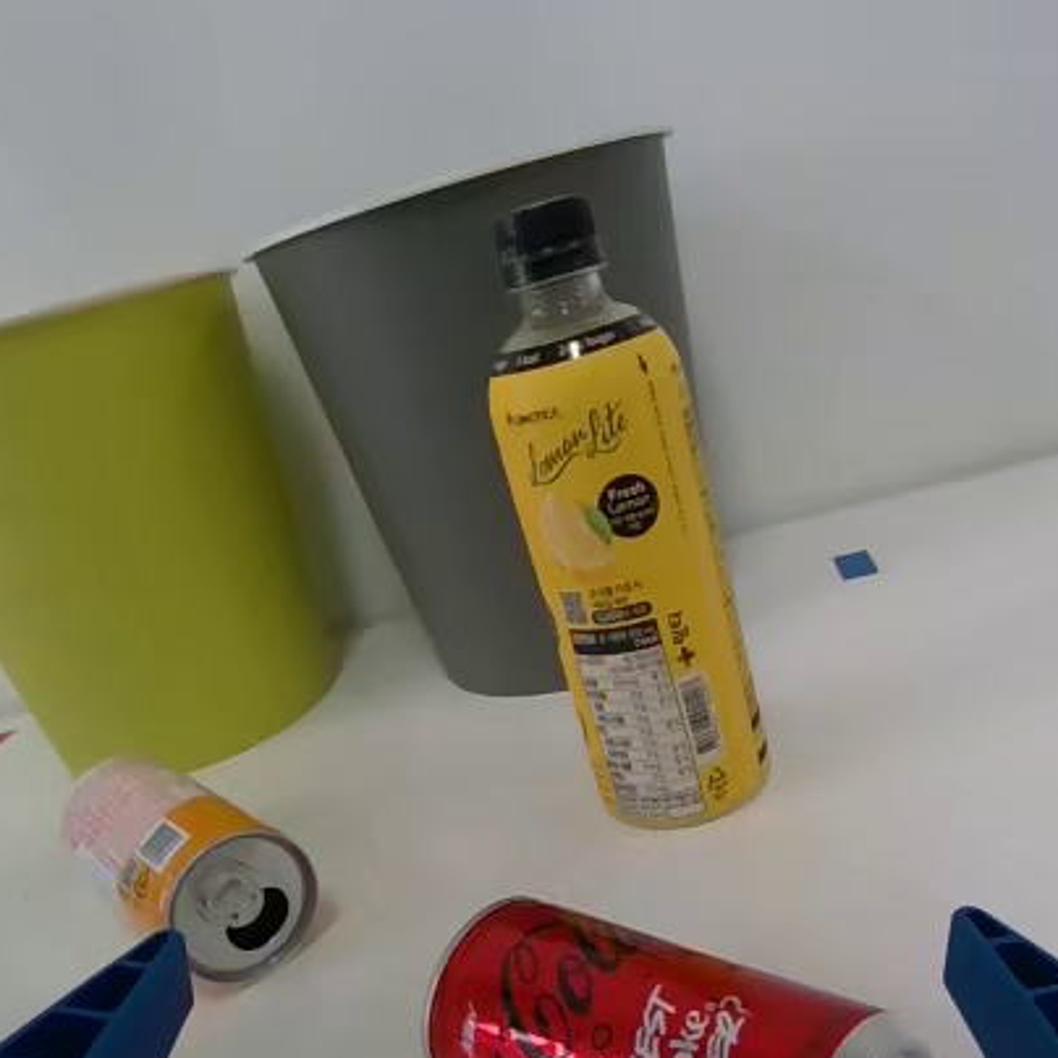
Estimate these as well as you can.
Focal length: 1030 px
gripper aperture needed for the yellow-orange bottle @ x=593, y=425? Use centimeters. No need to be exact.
6 centimeters

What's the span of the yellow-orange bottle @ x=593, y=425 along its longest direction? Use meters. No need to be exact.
0.21 meters

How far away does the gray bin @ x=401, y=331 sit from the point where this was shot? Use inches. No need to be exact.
17 inches

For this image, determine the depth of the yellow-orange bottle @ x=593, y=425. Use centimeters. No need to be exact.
31 centimeters

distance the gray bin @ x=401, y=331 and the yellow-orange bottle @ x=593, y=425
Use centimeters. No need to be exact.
16 centimeters

